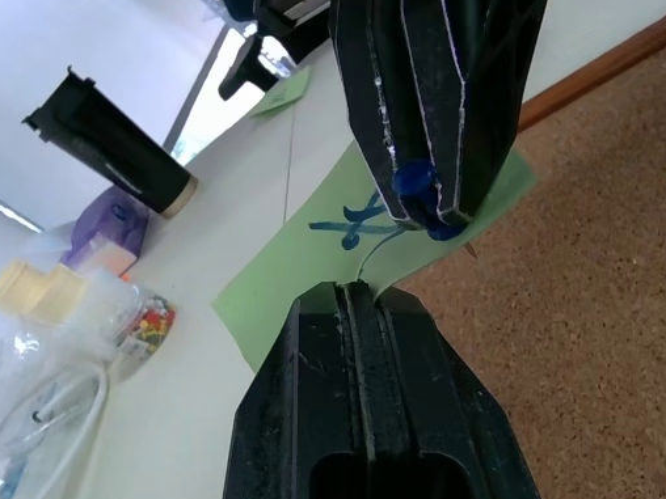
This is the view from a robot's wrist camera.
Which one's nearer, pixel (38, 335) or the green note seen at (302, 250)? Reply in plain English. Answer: Should be the green note seen at (302, 250).
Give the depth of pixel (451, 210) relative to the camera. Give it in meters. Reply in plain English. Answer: Its depth is about 0.079 metres.
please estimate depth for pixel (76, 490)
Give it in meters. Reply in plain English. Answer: The depth is 0.377 metres.
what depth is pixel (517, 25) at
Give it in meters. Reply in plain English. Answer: That's 0.080 metres.
